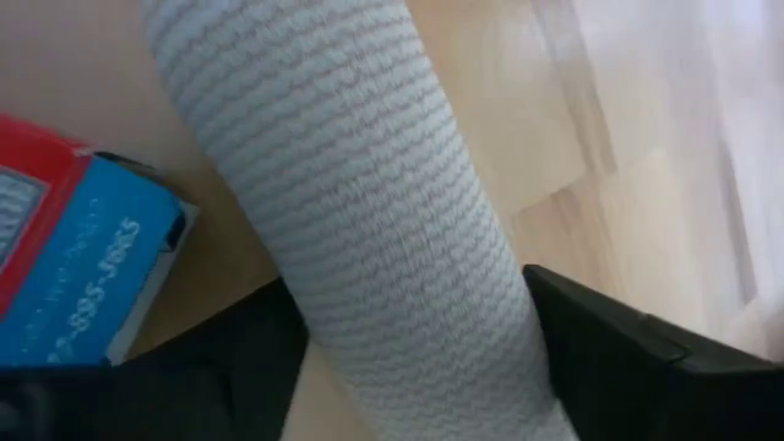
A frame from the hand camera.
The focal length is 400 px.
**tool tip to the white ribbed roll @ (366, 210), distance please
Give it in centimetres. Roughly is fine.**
5cm

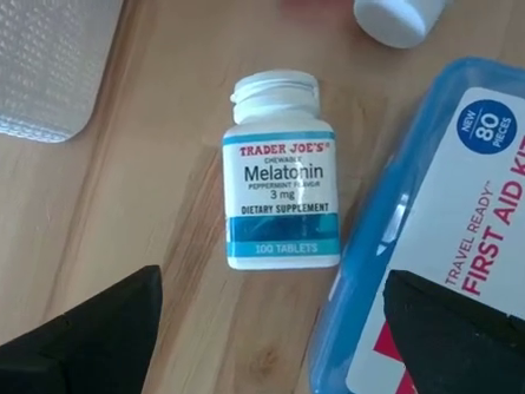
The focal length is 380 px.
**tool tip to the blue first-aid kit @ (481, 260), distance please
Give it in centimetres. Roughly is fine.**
9cm

